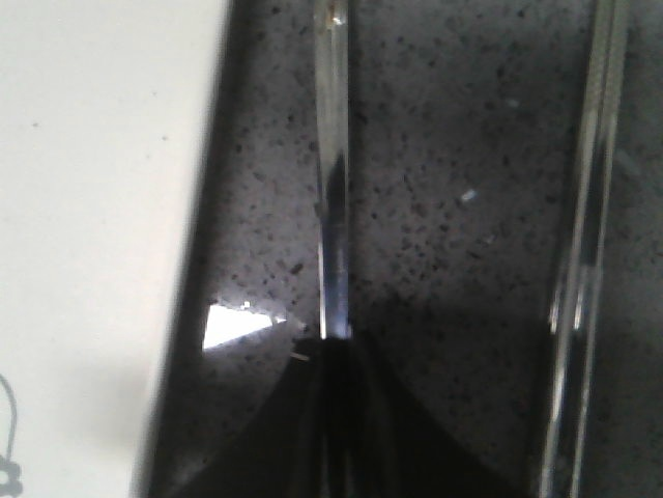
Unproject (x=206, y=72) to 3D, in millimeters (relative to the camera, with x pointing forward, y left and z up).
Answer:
(123, 29, 40)

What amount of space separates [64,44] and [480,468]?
13.0cm

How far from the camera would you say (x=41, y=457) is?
0.427ft

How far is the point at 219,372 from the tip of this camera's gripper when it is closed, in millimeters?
33

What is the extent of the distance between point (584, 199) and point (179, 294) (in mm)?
101

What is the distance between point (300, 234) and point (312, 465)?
0.216 ft

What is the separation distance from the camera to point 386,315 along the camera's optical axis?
0.126 metres

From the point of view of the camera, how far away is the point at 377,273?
0.126m

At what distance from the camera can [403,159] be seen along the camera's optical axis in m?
0.125

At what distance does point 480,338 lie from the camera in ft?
0.411

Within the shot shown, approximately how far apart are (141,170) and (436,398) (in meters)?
0.092

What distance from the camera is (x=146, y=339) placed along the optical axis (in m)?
0.128

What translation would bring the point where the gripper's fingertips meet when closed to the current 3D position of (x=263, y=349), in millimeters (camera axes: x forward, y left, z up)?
(12, 19, 4)

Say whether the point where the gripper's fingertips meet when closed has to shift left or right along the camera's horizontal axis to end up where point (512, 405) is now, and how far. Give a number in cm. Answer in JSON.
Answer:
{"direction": "right", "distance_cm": 4.2}

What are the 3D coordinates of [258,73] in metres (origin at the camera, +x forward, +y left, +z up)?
(0.126, 0.017, 0.040)

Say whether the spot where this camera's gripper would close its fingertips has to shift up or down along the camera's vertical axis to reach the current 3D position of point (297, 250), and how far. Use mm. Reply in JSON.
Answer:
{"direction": "up", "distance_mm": 29}

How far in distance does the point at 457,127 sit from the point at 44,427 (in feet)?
0.419

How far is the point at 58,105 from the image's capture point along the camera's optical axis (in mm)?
128

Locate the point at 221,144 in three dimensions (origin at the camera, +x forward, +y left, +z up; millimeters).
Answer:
(127, 27, 23)

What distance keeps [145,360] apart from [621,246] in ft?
0.390

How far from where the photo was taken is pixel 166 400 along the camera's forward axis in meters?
0.129

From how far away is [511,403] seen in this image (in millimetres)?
125
